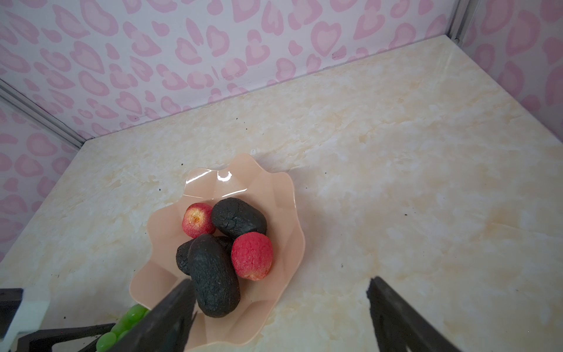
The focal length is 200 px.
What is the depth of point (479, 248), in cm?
23.6
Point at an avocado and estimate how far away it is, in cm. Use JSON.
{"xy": [237, 219], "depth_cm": 28.7}
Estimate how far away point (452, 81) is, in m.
0.378
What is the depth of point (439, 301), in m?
0.222
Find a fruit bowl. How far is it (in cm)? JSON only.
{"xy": [243, 181], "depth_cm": 34.5}
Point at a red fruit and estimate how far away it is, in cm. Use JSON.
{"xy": [253, 251], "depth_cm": 24.1}
